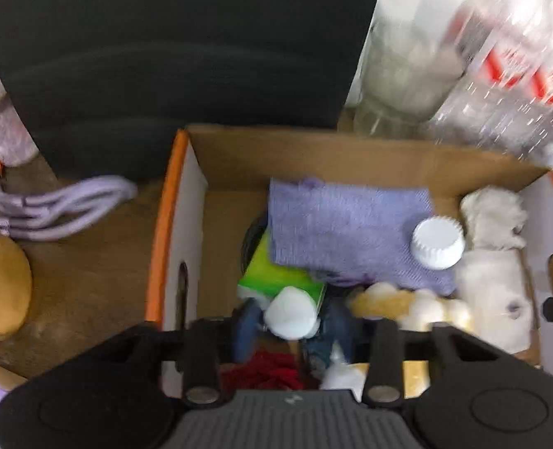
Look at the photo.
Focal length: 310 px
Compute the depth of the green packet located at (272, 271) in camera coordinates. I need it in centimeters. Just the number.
18.7
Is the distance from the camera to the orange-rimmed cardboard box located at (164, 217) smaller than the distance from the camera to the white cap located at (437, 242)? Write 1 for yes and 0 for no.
1
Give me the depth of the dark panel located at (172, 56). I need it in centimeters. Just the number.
15.4
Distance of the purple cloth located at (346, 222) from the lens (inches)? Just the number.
8.5
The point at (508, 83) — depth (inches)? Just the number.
7.6
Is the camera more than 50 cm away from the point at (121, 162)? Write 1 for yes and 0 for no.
0
